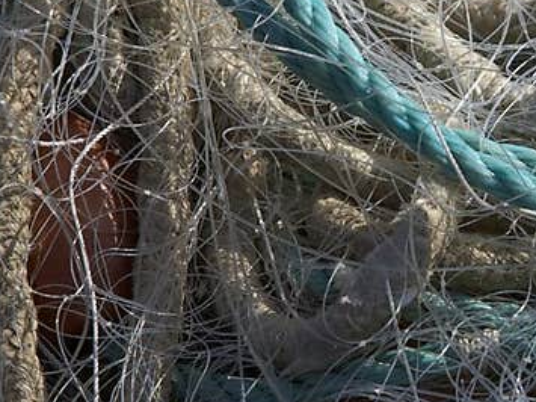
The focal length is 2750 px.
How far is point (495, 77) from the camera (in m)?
0.633
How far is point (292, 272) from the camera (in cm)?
62.5
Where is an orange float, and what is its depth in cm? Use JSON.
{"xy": [80, 225], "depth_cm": 62.7}
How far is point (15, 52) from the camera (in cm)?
62.5
